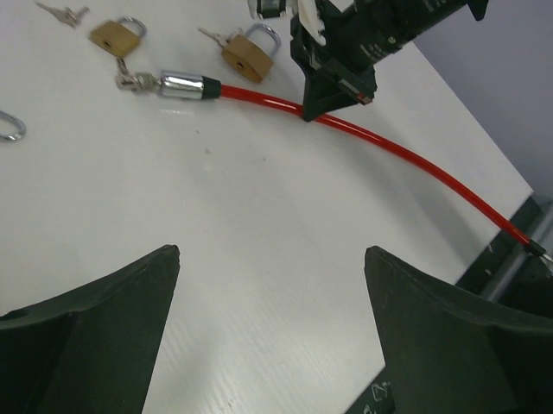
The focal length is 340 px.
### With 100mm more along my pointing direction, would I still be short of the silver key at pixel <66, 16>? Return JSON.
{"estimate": true}

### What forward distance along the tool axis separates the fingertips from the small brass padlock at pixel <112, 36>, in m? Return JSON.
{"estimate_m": 0.265}

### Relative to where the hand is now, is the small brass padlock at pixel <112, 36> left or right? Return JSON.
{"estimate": "left"}

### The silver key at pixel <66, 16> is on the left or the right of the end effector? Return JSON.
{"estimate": "left"}

